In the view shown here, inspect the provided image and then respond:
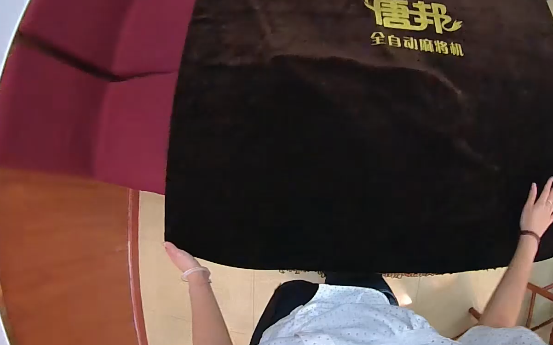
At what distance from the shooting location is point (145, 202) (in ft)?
4.92

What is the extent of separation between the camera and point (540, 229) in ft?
1.18

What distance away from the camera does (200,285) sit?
0.48 metres

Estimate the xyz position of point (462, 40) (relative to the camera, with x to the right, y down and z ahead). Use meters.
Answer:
(0.398, -0.284, 0.465)

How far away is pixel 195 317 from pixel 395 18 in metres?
0.70

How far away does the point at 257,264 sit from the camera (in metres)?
0.55

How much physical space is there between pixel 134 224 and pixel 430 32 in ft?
5.27

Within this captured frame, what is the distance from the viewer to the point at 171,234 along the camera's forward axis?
0.56 m

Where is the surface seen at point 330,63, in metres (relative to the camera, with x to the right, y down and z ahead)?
(0.103, -0.210, 0.509)

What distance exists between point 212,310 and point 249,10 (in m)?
0.62

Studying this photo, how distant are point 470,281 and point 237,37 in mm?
1478

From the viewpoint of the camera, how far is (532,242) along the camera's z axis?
35.7 cm

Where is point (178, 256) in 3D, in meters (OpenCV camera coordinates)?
(-0.201, 0.171, 0.534)

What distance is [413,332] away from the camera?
0.23m

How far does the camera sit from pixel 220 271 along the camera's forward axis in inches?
56.92

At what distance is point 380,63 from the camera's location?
492 mm
